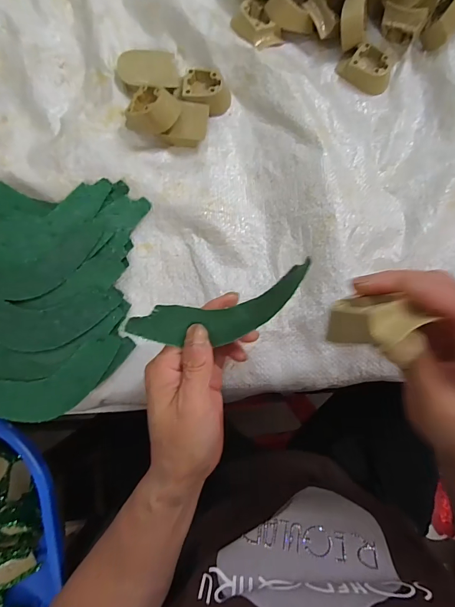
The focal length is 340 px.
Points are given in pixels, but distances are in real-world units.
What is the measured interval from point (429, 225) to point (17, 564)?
68.8 cm

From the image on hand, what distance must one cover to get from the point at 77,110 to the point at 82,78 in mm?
40

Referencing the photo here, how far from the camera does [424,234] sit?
1.065 feet

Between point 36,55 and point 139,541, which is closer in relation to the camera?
point 139,541

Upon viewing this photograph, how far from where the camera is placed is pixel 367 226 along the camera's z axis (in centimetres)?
31.5

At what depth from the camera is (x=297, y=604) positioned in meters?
0.216

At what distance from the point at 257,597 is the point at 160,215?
1.003 ft

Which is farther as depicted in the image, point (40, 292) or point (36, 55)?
point (36, 55)

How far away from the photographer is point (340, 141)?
340mm

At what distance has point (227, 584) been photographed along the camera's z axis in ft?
0.800

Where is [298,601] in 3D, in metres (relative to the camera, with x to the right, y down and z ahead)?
(0.046, 0.191, 0.217)

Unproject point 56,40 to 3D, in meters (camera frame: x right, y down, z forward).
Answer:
(-0.173, -0.266, 0.348)

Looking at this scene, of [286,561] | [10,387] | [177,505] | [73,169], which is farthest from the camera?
[73,169]

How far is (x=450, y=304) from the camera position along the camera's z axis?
0.155 m

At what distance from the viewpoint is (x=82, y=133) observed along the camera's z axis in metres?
0.329

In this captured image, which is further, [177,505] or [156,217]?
[156,217]

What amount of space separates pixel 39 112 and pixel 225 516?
1.447ft

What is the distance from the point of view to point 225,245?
32.5cm

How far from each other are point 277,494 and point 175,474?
183mm

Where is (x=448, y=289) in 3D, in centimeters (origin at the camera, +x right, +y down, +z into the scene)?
(10.5, -0.7, 15.8)

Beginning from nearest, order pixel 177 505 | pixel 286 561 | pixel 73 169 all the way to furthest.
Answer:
pixel 177 505, pixel 286 561, pixel 73 169

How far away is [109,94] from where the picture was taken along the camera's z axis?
1.128 feet

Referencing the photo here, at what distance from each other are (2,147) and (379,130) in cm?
37.7
